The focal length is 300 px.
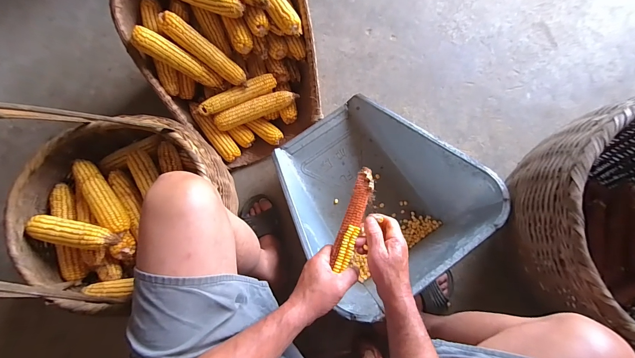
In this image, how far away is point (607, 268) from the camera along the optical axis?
2.317 ft

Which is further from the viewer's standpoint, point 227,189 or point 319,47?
point 319,47

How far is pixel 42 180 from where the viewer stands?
2.074 feet

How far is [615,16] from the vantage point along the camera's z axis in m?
0.978

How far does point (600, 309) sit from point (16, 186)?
1.018 meters

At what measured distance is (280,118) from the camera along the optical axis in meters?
0.852

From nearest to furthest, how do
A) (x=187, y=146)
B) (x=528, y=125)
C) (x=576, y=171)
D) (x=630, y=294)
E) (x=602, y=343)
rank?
(x=602, y=343), (x=576, y=171), (x=187, y=146), (x=630, y=294), (x=528, y=125)

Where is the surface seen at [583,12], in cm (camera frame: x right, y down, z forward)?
(87.3, -54.4, 98.3)

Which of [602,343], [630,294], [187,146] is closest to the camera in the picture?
[602,343]

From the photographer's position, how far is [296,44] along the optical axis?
78.2 cm

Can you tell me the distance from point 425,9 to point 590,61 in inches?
21.29

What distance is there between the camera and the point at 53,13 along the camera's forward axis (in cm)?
96.3

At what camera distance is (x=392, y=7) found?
985mm

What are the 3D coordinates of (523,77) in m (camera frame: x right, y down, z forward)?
(0.639, -0.313, 0.927)

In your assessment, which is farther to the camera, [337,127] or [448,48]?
[448,48]

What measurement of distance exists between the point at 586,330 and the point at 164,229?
0.536m

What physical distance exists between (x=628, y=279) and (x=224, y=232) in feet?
2.978

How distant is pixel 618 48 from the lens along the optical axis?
0.961 meters

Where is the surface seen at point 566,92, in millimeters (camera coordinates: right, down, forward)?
(755, -261, 909)

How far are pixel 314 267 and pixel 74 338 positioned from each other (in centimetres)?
89.6

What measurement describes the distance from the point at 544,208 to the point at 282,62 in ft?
2.260

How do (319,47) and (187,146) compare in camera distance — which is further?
(319,47)

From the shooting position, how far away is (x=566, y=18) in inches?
38.58
